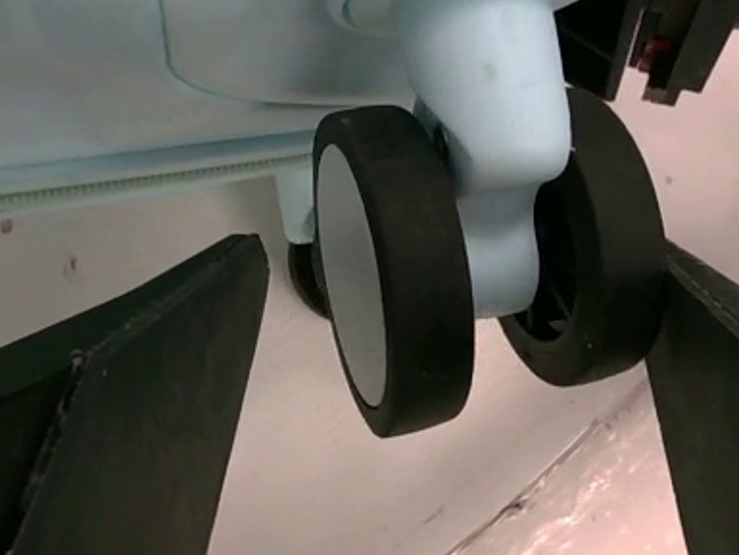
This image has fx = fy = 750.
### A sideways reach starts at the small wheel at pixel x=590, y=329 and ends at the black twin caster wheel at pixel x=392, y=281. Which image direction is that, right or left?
left

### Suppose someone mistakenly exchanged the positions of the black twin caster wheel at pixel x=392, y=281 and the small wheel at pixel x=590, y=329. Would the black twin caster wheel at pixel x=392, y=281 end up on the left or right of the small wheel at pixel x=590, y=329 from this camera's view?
right

